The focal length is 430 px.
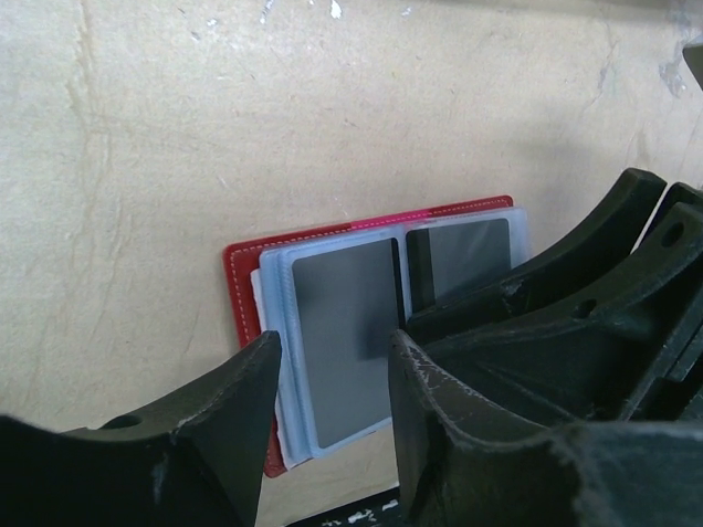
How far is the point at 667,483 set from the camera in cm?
3.0

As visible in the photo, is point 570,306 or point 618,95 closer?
point 570,306

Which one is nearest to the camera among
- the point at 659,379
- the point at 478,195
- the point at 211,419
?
the point at 211,419

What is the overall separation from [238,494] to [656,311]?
12.9cm

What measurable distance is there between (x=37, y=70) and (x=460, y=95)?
17.7 cm

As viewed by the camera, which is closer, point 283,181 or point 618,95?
point 283,181

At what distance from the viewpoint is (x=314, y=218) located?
7.39 inches

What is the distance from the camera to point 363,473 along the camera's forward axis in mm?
215

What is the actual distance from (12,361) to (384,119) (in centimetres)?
17.1

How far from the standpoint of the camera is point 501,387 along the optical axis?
163mm

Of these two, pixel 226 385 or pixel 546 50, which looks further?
pixel 546 50

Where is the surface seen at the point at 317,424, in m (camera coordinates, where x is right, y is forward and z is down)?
(-0.015, 0.185, 0.070)

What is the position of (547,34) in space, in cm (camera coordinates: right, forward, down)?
(11.2, 24.3, -13.1)

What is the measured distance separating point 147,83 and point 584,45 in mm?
249

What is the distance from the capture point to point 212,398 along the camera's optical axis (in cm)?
8.7

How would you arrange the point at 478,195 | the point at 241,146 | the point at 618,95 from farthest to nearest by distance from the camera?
the point at 618,95, the point at 478,195, the point at 241,146

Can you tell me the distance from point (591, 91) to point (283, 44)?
20.2cm

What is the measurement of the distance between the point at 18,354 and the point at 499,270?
205 millimetres

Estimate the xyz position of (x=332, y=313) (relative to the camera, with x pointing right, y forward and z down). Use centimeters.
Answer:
(-0.8, 18.3, 2.1)

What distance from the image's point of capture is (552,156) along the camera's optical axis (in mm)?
255

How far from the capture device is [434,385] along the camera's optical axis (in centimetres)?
9.4

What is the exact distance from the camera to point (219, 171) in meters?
0.17

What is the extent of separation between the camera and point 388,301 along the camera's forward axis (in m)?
0.20
